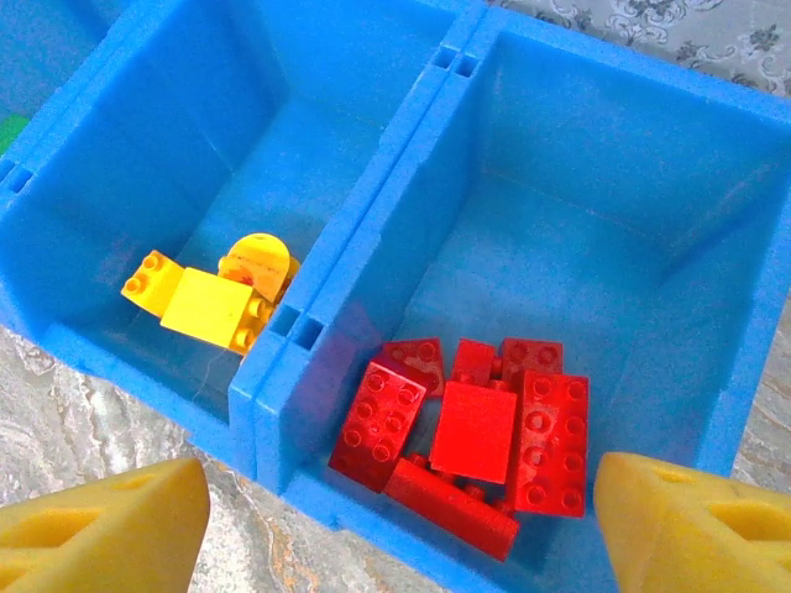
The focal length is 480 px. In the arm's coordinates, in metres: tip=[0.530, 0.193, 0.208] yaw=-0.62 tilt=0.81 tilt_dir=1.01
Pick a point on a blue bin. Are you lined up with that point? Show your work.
Blue bin: pixel (371, 234)
Where the gripper would land if lowered straight down: (423, 481)
Error right in the picture ≈ -0.015 m
Error up in the picture ≈ 0.091 m
Picture right, in the arm's axes = (cos(yaw), sin(yaw)) = (cos(-0.62), sin(-0.62)) = (0.814, -0.581)
Picture up, in the arm's axes = (-sin(yaw), cos(yaw)) = (0.581, 0.814)
Move = error right × picture right + error up × picture up = -0.015 × (0.814, -0.581) + 0.091 × (0.581, 0.814) = (0.041, 0.083) m
Target = tip + move = (0.530, 0.193) + (0.041, 0.083) = (0.571, 0.276) m
Distance to move = √(0.041² + 0.083²) = 0.093 m
Lined up (within 0.02 m)? 0.093 ≥ 0.02, so no
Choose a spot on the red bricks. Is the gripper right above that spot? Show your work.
Red bricks: pixel (477, 425)
Where the gripper would land if lowered straight down: (423, 481)
Error right in the picture ≈ 0.025 m
Error up in the picture ≈ 0.022 m
Picture right, in the arm's axes = (cos(yaw), sin(yaw)) = (cos(-0.62), sin(-0.62)) = (0.814, -0.581)
Picture up, in the arm's axes = (-sin(yaw), cos(yaw)) = (0.581, 0.814)
Move = error right × picture right + error up × picture up = 0.025 × (0.814, -0.581) + 0.022 × (0.581, 0.814) = (0.033, 0.003) m
Target = tip + move = (0.530, 0.193) + (0.033, 0.003) = (0.563, 0.196) m
Distance to move = √(0.033² + 0.003²) = 0.033 m
Lined up (within 0.02 m)? 0.033 ≥ 0.02, so no
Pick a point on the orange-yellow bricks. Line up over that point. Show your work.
Orange-yellow bricks: pixel (218, 295)
Where the gripper would land if lowered straight down: (423, 481)
Error right in the picture ≈ -0.097 m
Error up in the picture ≈ 0.087 m
Picture right, in the arm's axes = (cos(yaw), sin(yaw)) = (cos(-0.62), sin(-0.62)) = (0.814, -0.581)
Picture up, in the arm's axes = (-sin(yaw), cos(yaw)) = (0.581, 0.814)
Move = error right × picture right + error up × picture up = -0.097 × (0.814, -0.581) + 0.087 × (0.581, 0.814) = (-0.028, 0.127) m
Target = tip + move = (0.530, 0.193) + (-0.028, 0.127) = (0.502, 0.320) m
Distance to move = √((-0.028)² + 0.127²) = 0.130 m
Already lined up (within 0.02 m)? 0.130 ≥ 0.02, so no
